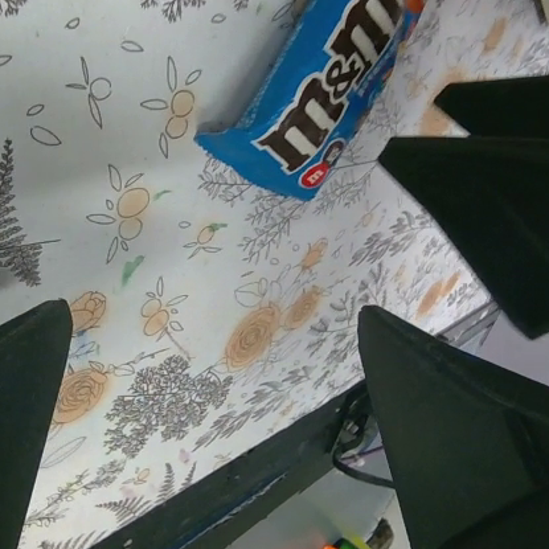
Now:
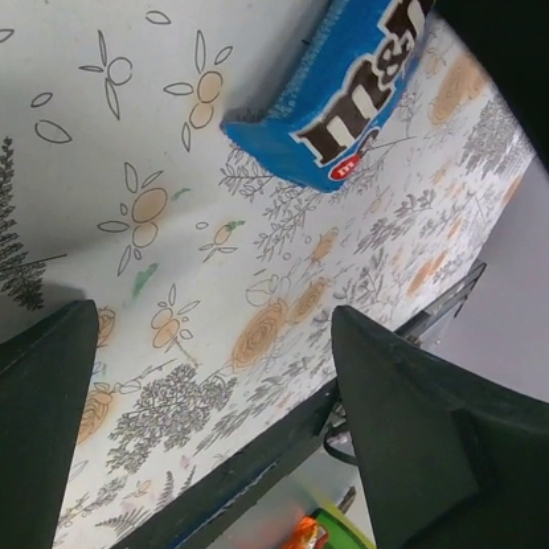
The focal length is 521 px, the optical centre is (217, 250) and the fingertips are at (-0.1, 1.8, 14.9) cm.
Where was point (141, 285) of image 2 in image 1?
[129, 274]
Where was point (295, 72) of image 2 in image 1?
[259, 90]
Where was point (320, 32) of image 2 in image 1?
[280, 56]
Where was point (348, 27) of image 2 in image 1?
[300, 50]
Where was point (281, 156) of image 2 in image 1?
[253, 164]
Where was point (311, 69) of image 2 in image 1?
[269, 86]
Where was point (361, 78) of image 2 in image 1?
[312, 93]
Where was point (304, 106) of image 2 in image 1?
[262, 117]
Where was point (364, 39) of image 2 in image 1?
[313, 59]
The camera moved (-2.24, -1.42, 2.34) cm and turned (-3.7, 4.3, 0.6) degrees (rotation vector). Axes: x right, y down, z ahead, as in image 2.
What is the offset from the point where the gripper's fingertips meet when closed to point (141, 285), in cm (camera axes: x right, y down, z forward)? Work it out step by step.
Same point in image 1: (129, 274)
Lens distortion: small
Corrected for the turn = (129, 274) rotated by (3.7, -4.3, -0.6) degrees = (88, 242)
Shift in x = 88 - 141 = -53 px
Pixels from centre = 88 - 217 = -129 px
Depth = (focal length * move right - pixels from centre * move ahead) / shift = (521 * (-2.24) - (-129) * 2.34) / (-53) = (-1167.04 - (-301.86)) / (-53) = -865.18 / (-53) = 16.3 cm
Right of the camera = (x - centre x) * depth / focal length = (141 - 217) * 16.3 / 521 = -2.4 cm
Down from the camera = (y - centre y) * depth / focal length = (285 - 250) * 16.3 / 521 = 1.1 cm
From the fingertips = (right, down, depth) - fingertips = (-2.4, 1.1, 16.3) - (-0.1, 1.8, 14.9) = (-2.3, -0.7, 1.4) cm
If I closed now, would that point be between the fingertips? maybe
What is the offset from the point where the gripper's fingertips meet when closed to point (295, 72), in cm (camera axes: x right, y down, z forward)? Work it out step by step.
Same point in image 1: (259, 90)
Lens distortion: small
Corrected for the turn = (259, 90) rotated by (3.7, -4.3, -0.6) degrees = (218, 53)
Shift in x = 218 - 295 = -77 px
Pixels from centre = 218 - 217 = 1 px
Depth = (focal length * move right - pixels from centre * move ahead) / shift = (521 * (-2.24) - 1 * 2.34) / (-77) = (-1167.04 - 2.34) / (-77) = -1169.38 / (-77) = 15.2 cm
Right of the camera = (x - centre x) * depth / focal length = (295 - 217) * 15.2 / 521 = 2.3 cm
Down from the camera = (y - centre y) * depth / focal length = (72 - 250) * 15.2 / 521 = -5.2 cm
From the fingertips = (right, down, depth) - fingertips = (2.3, -5.2, 15.2) - (-0.1, 1.8, 14.9) = (2.4, -7.0, 0.3) cm
If I closed now, would that point be between the fingertips? no
